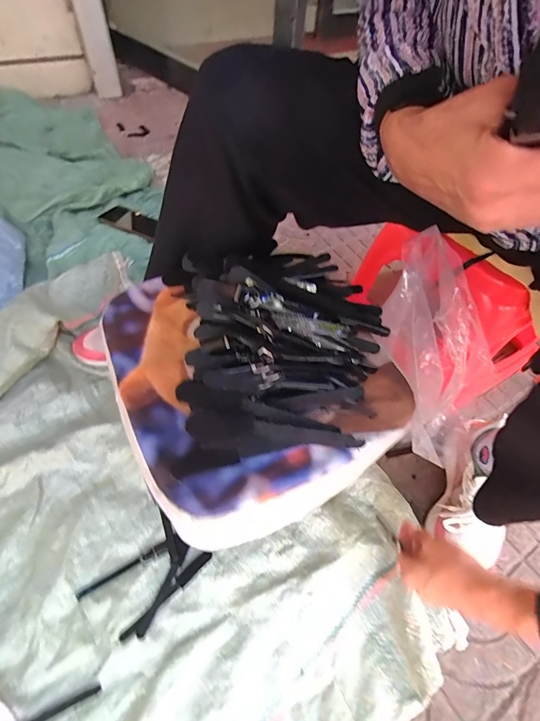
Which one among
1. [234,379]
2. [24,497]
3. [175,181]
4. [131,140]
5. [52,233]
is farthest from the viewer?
[131,140]

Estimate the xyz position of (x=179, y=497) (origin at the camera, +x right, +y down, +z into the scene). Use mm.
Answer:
(-69, 104, 270)

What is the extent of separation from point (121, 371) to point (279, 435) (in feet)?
0.518

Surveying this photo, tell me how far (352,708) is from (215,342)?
436 millimetres

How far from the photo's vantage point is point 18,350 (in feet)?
1.816

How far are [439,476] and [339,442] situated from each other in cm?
35.3

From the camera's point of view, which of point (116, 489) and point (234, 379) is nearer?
point (234, 379)

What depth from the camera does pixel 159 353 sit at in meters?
0.345

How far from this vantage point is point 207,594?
453 millimetres

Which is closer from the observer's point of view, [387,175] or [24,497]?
[387,175]

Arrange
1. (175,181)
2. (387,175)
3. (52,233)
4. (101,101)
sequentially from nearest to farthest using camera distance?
(387,175) → (175,181) → (52,233) → (101,101)

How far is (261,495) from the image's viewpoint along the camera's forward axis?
27.6 centimetres

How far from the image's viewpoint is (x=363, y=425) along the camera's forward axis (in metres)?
0.321

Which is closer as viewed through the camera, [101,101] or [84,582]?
[84,582]

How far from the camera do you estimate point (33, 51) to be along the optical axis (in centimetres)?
131.7

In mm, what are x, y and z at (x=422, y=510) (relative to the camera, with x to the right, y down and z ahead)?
(228, 223, 530)

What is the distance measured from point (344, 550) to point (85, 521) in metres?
0.350

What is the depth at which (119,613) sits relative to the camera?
0.432 metres

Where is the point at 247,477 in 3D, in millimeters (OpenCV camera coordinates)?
(-18, 94, 284)

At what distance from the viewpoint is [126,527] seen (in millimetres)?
490

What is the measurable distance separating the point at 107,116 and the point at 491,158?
1.392 meters

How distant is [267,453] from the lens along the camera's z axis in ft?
0.979

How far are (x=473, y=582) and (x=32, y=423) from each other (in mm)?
601
